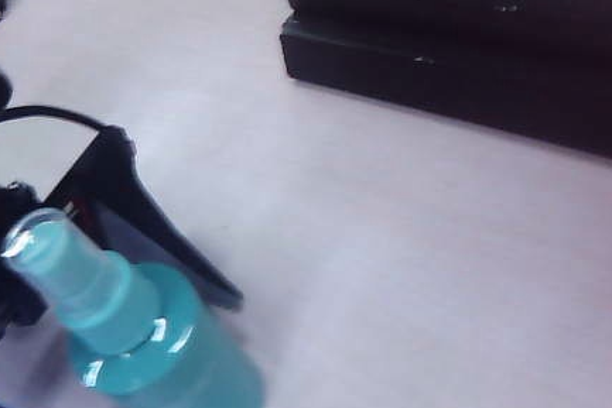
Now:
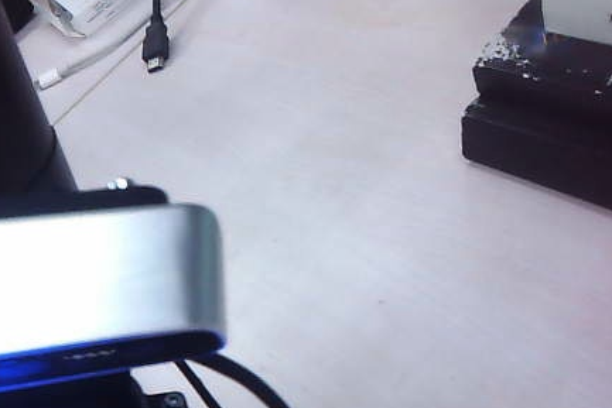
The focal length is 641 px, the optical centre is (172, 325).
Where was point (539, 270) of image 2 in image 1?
[359, 174]
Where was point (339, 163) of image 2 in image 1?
[177, 96]
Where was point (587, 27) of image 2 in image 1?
out of view
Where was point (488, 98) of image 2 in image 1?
[299, 13]
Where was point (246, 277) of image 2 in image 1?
hidden
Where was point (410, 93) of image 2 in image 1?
[237, 20]
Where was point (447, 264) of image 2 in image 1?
[280, 181]
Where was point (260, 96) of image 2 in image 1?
[98, 38]
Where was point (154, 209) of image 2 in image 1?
moved
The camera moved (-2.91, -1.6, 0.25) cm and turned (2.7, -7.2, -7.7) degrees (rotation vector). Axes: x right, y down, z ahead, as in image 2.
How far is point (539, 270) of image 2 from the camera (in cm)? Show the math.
Match in image 1: (359, 174)
Lens distortion: small
With the camera's turn undone = (359, 174) rotated by (-2.7, 7.2, 7.7) degrees = (465, 232)
Shift in x = 465 - 539 = -74 px
Pixels from centre = 465 - 172 = 293 px
Depth = (focal length × move right - pixels from centre × move ahead) / shift = (641 × (-2.91) - 293 × 0.25) / (-74) = (-1865.31 - 73.25) / (-74) = -1938.56 / (-74) = 26.2 cm
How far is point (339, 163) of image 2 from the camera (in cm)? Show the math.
Match in image 1: (177, 96)
Lens distortion: small
With the camera's turn undone = (177, 96) rotated by (-2.7, 7.2, 7.7) degrees = (286, 135)
Shift in x = 286 - 339 = -53 px
Pixels from centre = 286 - 172 = 114 px
Depth = (focal length × move right - pixels from centre × move ahead) / shift = (641 × (-2.91) - 114 × 0.25) / (-53) = (-1865.31 - 28.5) / (-53) = -1893.81 / (-53) = 35.7 cm
